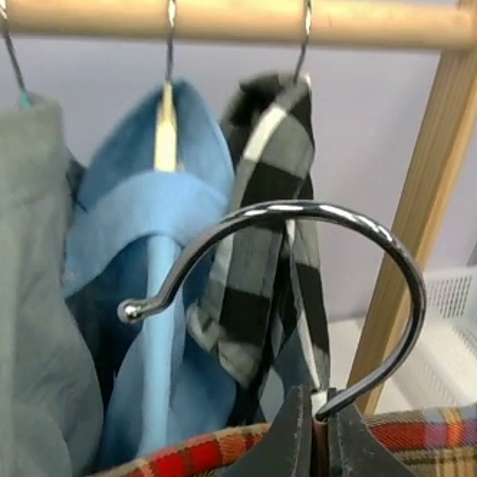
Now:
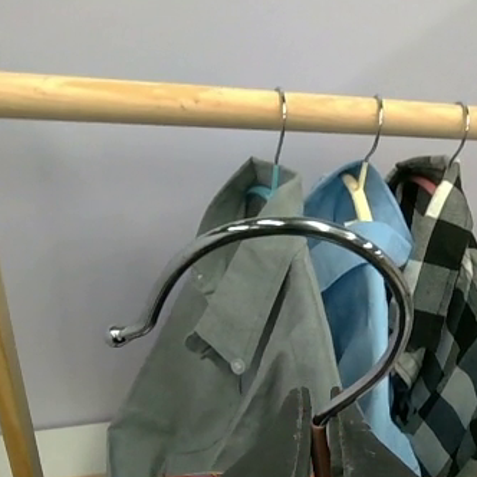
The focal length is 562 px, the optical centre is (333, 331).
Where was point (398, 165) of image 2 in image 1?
[243, 86]
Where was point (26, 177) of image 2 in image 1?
out of view
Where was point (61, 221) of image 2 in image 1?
out of view
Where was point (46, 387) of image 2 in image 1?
out of view
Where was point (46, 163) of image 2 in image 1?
out of view
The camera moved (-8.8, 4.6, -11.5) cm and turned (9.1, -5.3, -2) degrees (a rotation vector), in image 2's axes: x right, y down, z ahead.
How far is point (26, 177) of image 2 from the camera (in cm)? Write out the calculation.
In image 1: out of view, so can't triangulate
Estimated depth ≈ 61.5 cm
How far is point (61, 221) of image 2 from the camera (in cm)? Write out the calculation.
In image 1: out of view, so can't triangulate
Estimated depth ≈ 65.9 cm
